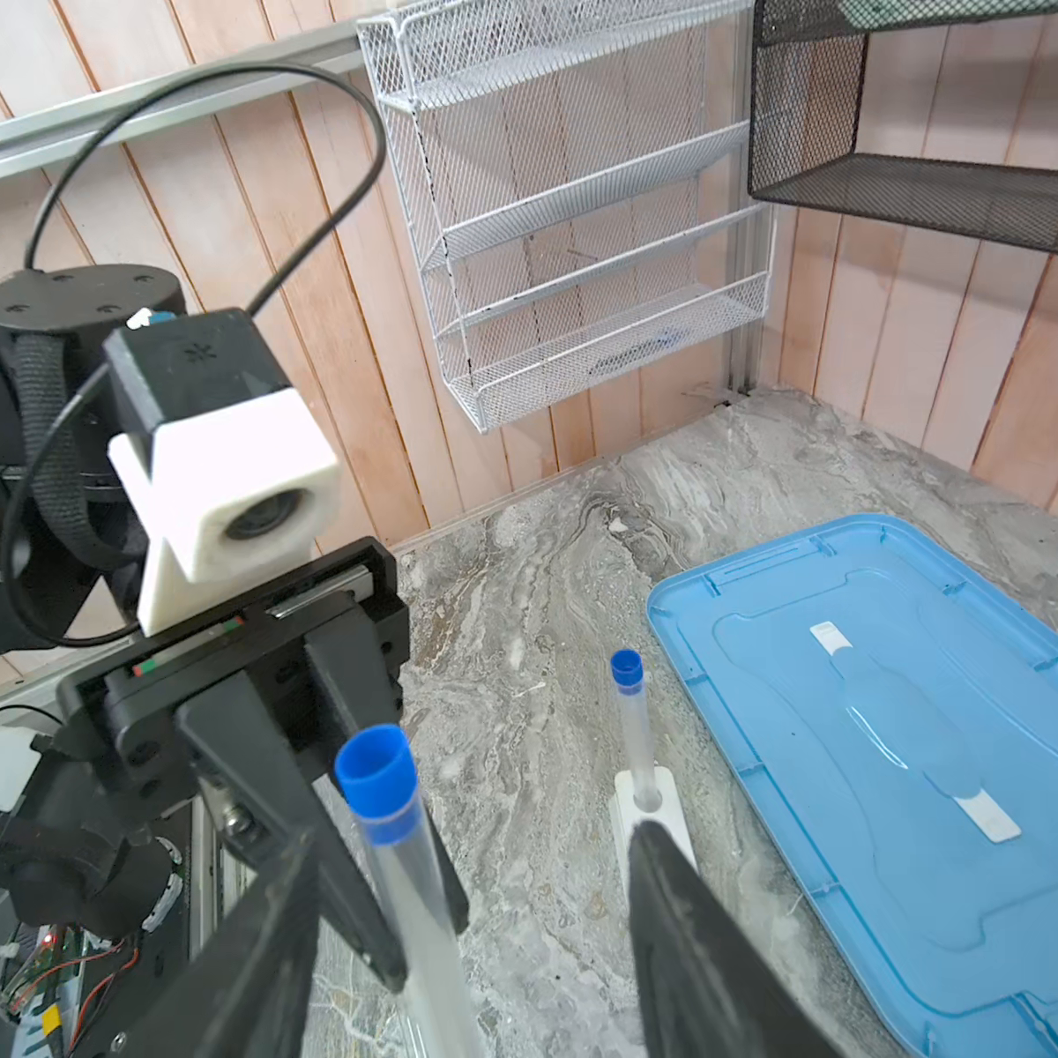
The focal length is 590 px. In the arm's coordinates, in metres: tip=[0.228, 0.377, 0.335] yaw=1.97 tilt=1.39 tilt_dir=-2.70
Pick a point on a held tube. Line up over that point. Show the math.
Held tube: pixel (408, 880)
Spot straight below the gripper: below the picture
Error right in the picture: about -0.019 m
Error up in the picture: about 0.010 m
Picture right, in the arm's axes = (cos(yaw), sin(yaw)) = (cos(1.97), sin(1.97)) = (-0.389, 0.921)
Picture up, in the arm's axes = (-sin(yaw), cos(yaw)) = (-0.921, -0.389)
Move = error right * picture right + error up * picture up = -0.019 * (-0.389, 0.921) + 0.010 * (-0.921, -0.389) = (-0.002, -0.021) m
Target = tip + move = (0.228, 0.377) + (-0.002, -0.021) = (0.226, 0.356) m
Length of the move = sqrt((-0.002)^2 + (-0.021)^2) = 0.021 m
Lined up already (within 0.02 m)? 0.021 >= 0.02, so no
